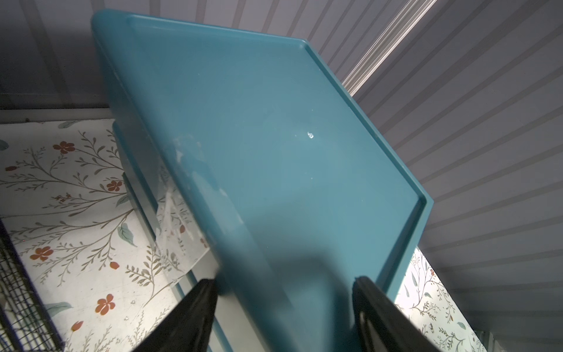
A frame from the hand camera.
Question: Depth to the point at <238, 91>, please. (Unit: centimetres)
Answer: 12 cm.

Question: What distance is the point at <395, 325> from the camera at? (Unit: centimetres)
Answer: 7 cm from the camera.

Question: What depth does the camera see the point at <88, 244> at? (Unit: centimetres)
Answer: Maybe 22 cm.

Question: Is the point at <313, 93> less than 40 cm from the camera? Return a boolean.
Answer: True

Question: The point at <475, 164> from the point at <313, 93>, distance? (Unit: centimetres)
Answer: roughly 51 cm

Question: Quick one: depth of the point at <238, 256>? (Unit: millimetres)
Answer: Approximately 70 mm.

